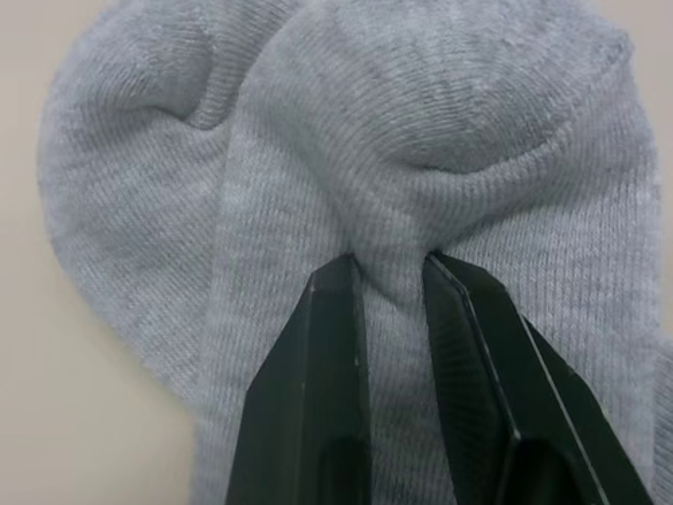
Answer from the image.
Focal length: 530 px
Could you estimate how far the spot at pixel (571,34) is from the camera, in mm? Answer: Its depth is about 80 millimeters.
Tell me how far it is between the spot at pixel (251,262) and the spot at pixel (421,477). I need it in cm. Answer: 4.6 centimeters or so.
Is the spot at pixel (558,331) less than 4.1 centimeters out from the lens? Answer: No.
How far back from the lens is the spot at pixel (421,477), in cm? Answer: Estimated at 8.8 centimeters.
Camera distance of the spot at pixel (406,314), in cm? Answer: Maybe 9.2 centimeters.
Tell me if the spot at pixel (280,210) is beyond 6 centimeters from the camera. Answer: Yes.
